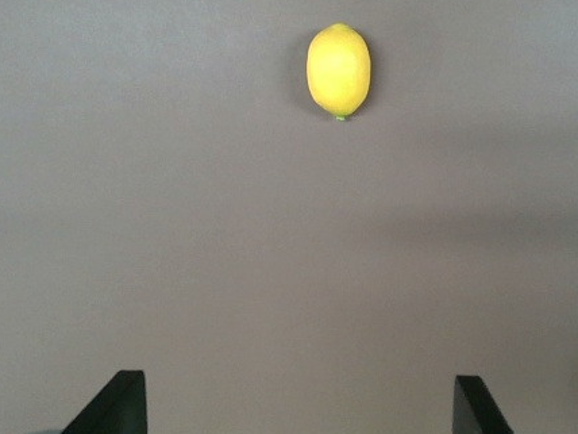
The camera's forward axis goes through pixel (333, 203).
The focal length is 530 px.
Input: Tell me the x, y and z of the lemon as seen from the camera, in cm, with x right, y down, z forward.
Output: (0.5, -13.0, 48.4)
